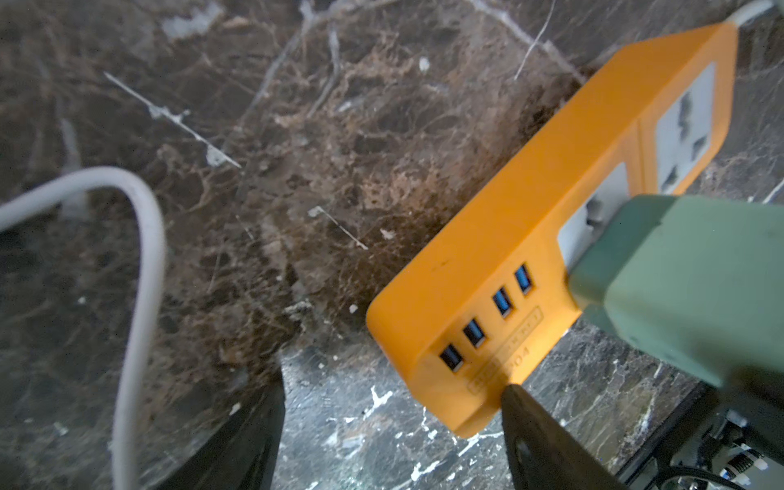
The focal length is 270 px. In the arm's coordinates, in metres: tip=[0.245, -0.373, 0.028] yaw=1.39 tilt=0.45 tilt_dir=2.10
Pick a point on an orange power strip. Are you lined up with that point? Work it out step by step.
Orange power strip: at (477, 308)
Where the gripper would land: (373, 369)
Error right in the image ~ 0.020 m
Error up in the image ~ 0.036 m
Image right, in the arm's axes = (cos(yaw), sin(yaw)) = (cos(1.39), sin(1.39)) = (0.180, 0.984)
Image up, in the arm's axes = (-sin(yaw), cos(yaw)) = (-0.984, 0.180)
Move = error right * image right + error up * image up = 0.020 * (0.180, 0.984) + 0.036 * (-0.984, 0.180) = (-0.032, 0.026) m
Target = tip + move = (0.245, -0.373) + (-0.032, 0.026) = (0.213, -0.347) m
Length of the move = sqrt((-0.032)**2 + 0.026**2) = 0.041 m
Lined up (within 0.02 m)? 0.041 >= 0.02, so no
